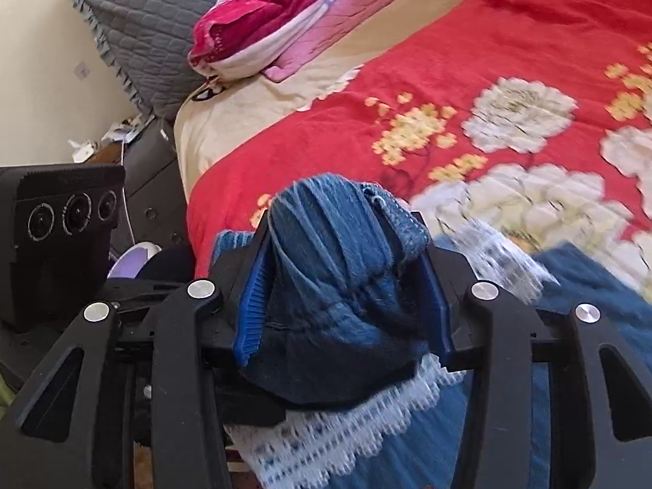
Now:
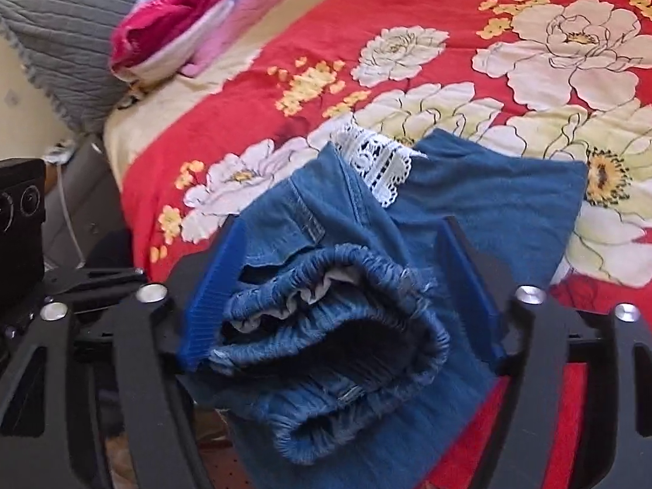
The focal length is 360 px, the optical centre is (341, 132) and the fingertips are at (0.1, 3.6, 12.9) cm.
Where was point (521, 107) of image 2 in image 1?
[649, 221]
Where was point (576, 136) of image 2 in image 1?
out of view
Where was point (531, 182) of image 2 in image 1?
out of view
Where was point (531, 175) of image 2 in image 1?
out of view
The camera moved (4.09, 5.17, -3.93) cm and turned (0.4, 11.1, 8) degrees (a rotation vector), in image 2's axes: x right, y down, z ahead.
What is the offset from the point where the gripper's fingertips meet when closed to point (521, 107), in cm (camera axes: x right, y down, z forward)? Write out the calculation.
Same point in image 1: (649, 221)
Lens distortion: too large to triangulate
Estimated depth ≈ 24.0 cm
Right of the camera ≈ 13.3 cm
Down from the camera ≈ -1.9 cm
From the fingertips = (right, down, depth) - fingertips = (13.3, -1.9, 24.0) - (0.1, 3.6, 12.9) = (13.2, -5.5, 11.1) cm
Is that point where the fingertips would close? no
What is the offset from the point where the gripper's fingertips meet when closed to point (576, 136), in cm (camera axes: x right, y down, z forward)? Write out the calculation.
Same point in image 1: out of view, so can't triangulate
Estimated depth ≈ 19.5 cm
Right of the camera ≈ 15.1 cm
Down from the camera ≈ 0.2 cm
From the fingertips = (right, down, depth) - fingertips = (15.1, 0.2, 19.5) - (0.1, 3.6, 12.9) = (15.0, -3.4, 6.6) cm
Is that point where the fingertips would close? no
